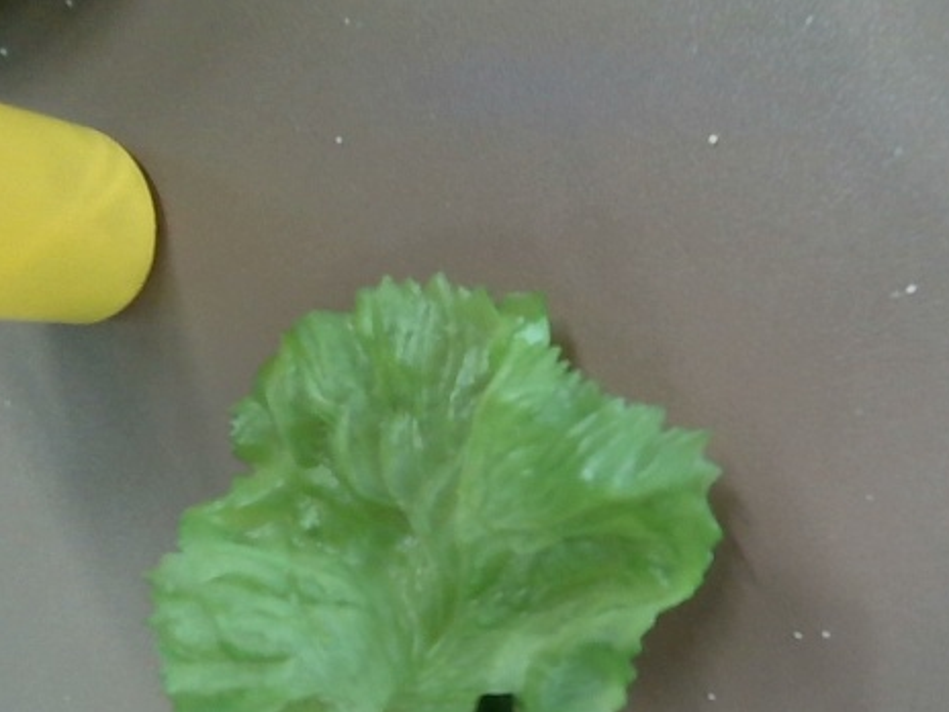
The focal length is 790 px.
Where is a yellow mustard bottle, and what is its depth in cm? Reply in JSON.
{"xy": [41, 203], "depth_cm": 16.4}
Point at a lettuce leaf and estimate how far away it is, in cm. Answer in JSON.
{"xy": [455, 524], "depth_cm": 15.1}
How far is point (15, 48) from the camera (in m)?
0.20
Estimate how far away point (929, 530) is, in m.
0.14
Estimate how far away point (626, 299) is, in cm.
15.5
